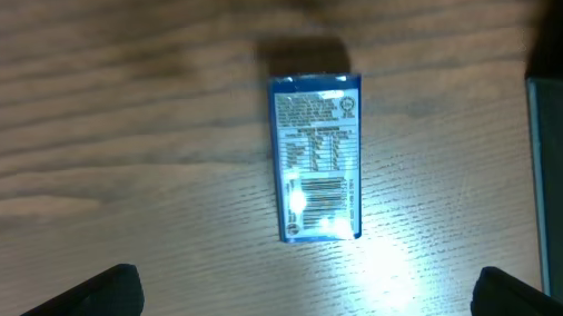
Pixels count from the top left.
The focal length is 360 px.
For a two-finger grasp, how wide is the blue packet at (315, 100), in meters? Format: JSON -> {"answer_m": 0.04}
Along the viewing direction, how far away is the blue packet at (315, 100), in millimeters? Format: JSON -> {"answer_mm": 148}
